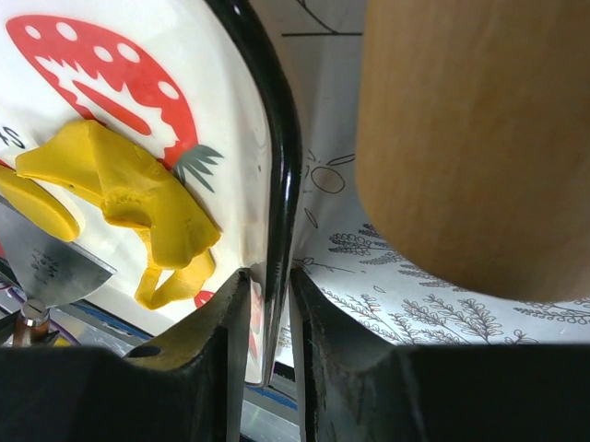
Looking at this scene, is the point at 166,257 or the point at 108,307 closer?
the point at 166,257

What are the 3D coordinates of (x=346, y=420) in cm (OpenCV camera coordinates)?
(0.7, 2.8, 5.6)

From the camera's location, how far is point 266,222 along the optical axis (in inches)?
4.83

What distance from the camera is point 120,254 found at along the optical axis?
0.207 meters

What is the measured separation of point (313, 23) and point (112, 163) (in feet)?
0.252

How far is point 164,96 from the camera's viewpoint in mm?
102

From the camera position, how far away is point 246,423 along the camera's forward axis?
491mm

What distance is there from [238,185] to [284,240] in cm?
2.2

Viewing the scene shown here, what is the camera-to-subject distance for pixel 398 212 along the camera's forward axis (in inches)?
1.86

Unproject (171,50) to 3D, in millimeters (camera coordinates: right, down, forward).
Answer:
(-28, -39, 89)

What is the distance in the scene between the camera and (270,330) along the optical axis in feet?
0.562

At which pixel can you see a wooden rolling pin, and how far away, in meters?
(513, 138), 0.032 meters

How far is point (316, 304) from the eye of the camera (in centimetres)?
10.3

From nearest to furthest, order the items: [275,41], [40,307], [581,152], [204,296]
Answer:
[581,152] → [275,41] → [204,296] → [40,307]

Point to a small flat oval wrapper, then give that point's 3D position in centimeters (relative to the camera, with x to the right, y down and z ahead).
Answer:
(44, 203), at (-12.2, -0.9, 18.5)

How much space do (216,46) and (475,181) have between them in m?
0.067

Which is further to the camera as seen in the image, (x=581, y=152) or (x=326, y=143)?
(x=326, y=143)

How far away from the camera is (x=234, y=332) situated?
0.096 m

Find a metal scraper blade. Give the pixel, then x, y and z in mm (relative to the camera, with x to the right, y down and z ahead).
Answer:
[53,261], at (-158, 27, 249)

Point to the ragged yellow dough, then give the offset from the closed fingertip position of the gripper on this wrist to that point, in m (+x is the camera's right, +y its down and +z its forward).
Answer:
[139,198], offset (-0.040, -0.027, -0.023)

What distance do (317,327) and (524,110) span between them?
6.7cm
